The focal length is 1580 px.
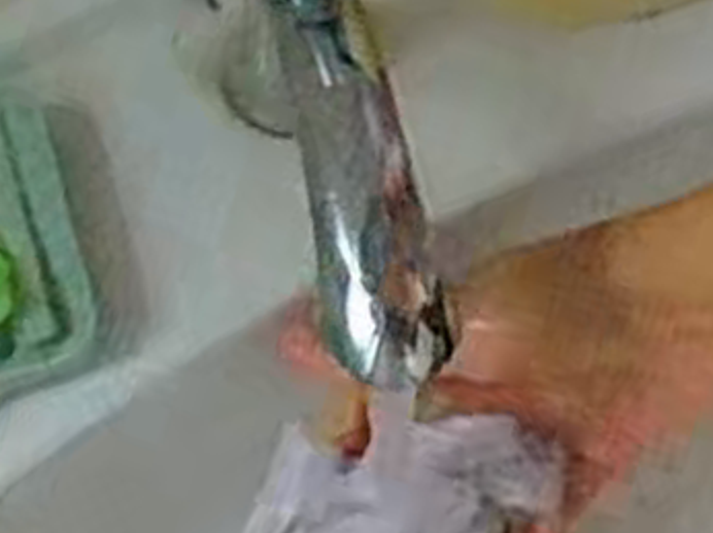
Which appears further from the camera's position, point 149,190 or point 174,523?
point 174,523

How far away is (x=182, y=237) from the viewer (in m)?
0.443

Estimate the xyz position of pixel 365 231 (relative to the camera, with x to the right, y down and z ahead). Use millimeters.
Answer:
(2, -8, 352)

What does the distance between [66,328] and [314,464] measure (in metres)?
0.077

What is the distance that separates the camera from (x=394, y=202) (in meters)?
0.358

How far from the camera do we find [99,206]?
1.444ft

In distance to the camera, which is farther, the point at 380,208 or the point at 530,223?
the point at 530,223

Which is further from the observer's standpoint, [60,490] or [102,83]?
[60,490]

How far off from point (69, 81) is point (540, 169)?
0.447ft

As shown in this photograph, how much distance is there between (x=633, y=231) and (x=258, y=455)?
0.618ft

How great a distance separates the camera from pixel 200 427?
0.539m

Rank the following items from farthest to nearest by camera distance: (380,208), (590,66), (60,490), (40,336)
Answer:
1. (60,490)
2. (590,66)
3. (40,336)
4. (380,208)

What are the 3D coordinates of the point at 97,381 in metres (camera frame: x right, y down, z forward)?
(-0.070, 0.031, 0.425)

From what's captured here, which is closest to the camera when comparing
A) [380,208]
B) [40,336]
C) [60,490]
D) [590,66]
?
[380,208]

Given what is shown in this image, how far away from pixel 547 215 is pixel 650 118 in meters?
0.042

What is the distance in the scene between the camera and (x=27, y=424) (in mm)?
421

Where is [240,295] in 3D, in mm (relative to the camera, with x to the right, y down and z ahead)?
(-33, 8, 440)

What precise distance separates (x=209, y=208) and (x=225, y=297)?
0.026m

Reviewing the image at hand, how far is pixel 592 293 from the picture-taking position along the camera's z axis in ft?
1.331

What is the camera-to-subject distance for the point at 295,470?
17.14 inches

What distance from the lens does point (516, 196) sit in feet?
1.455

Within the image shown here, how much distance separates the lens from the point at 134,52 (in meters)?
0.448
